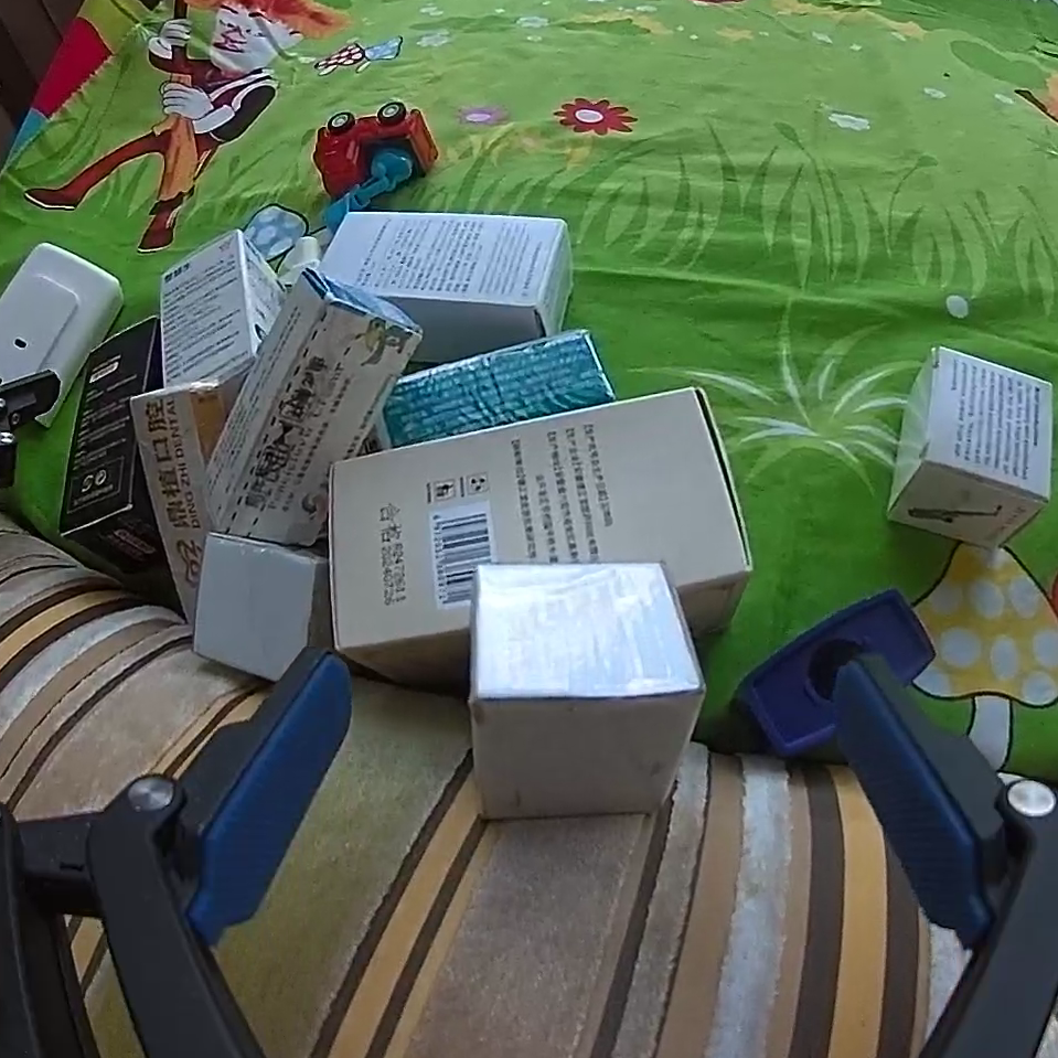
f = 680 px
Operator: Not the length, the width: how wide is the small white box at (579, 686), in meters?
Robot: My estimate is 0.039 meters.
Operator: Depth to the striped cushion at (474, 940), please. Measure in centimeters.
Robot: Roughly 10.2 centimeters.
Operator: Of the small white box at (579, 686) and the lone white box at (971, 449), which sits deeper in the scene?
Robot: the lone white box
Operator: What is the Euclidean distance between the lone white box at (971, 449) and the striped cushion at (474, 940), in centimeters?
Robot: They're about 16.6 centimeters apart.
